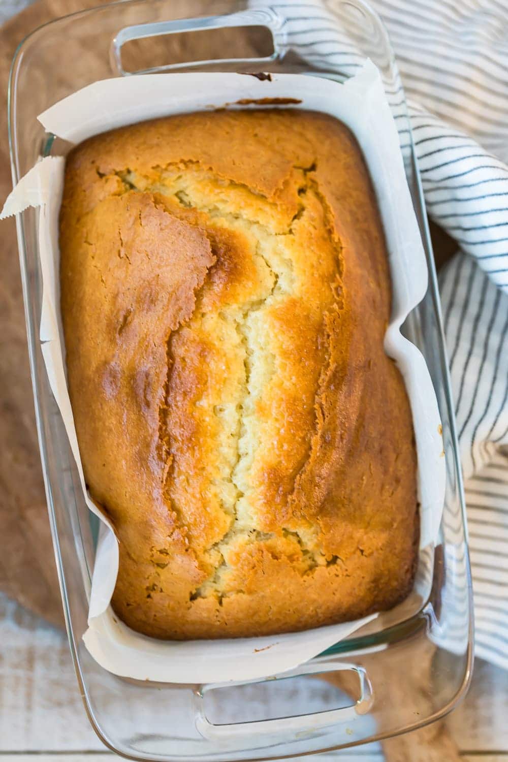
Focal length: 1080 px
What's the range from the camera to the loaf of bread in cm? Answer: Somewhere near 41.3 cm.
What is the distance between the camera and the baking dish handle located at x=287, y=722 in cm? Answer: The camera is 44.2 cm from the baking dish handle located at x=287, y=722.
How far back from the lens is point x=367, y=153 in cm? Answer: About 45.3 cm from the camera.
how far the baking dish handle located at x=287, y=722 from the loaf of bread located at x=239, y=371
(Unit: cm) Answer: It comes to 14.7 cm.
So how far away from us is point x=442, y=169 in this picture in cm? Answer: I'd say 46.8 cm.
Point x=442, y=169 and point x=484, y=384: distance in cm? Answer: Somewhere around 9.8 cm.
